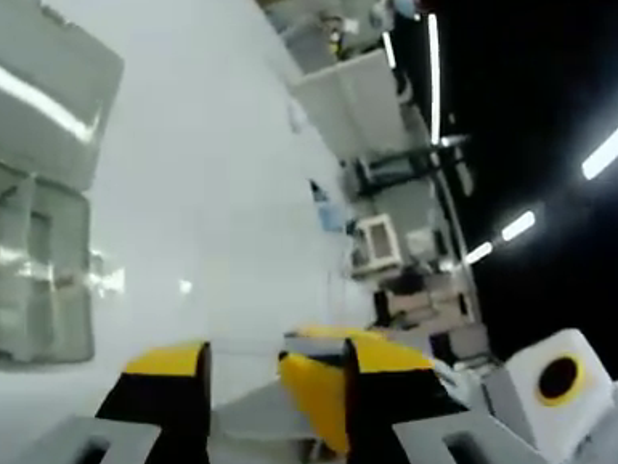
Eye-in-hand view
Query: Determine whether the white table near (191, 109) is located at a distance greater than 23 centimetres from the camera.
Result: yes
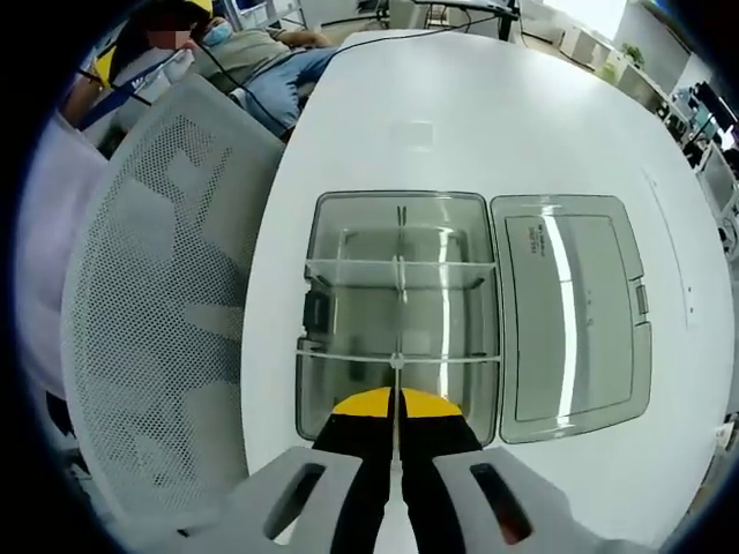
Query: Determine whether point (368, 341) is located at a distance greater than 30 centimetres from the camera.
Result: no
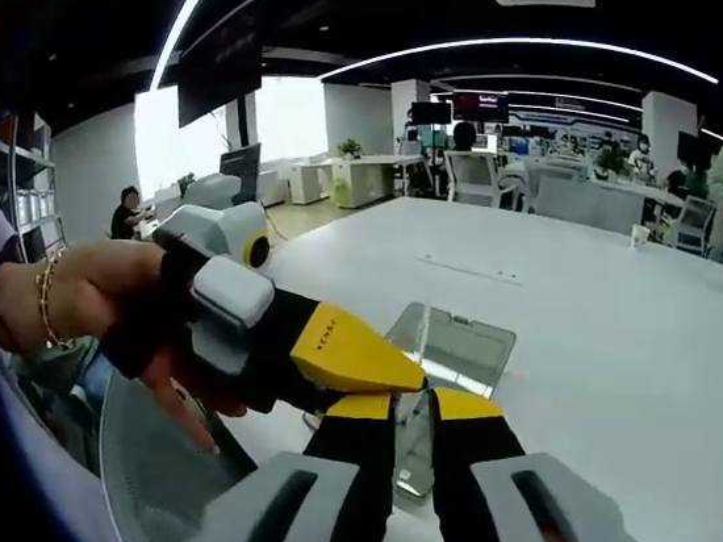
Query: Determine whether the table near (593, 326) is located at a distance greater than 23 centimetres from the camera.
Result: yes
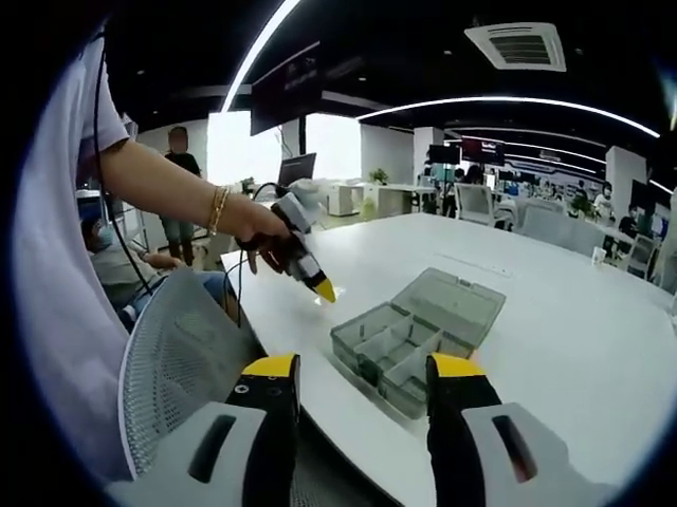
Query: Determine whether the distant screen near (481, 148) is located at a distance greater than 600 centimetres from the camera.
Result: no
